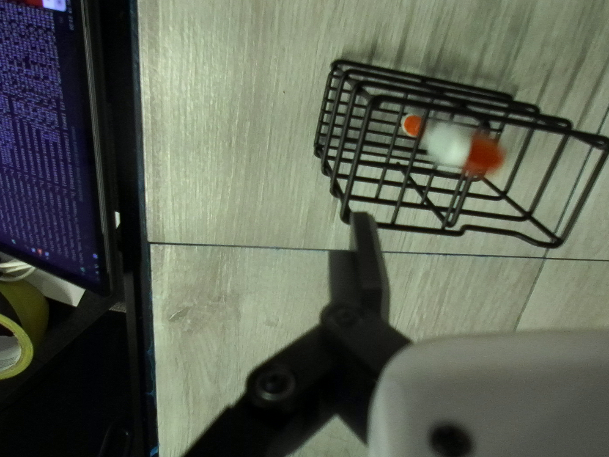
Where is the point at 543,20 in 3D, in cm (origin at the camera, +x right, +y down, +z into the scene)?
(14.6, -12.7, 27.3)

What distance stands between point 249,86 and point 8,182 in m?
0.174

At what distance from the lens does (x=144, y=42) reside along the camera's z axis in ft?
0.835

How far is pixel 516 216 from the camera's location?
0.340 m

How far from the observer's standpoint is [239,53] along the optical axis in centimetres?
26.3

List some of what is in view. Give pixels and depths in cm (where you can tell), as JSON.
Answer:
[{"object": "screen", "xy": [8, 128], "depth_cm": 28.6}, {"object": "yellow tape roll", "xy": [12, 330]}, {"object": "wire holder", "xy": [351, 140]}]

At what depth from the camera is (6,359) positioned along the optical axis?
480mm

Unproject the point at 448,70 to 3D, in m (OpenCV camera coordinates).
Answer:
(0.090, -0.098, 0.281)

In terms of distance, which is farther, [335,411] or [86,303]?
[86,303]

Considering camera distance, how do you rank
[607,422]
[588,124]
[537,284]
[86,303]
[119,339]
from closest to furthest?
[607,422] → [588,124] → [537,284] → [86,303] → [119,339]

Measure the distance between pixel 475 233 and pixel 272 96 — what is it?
18.5 cm

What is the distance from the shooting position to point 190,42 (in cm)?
25.7

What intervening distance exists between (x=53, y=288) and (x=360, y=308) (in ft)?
1.511

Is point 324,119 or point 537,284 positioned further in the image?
point 537,284

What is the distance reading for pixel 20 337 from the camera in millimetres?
447

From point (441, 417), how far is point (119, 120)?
0.851ft

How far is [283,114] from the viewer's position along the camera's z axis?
0.283 metres

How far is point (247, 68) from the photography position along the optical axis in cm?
26.7
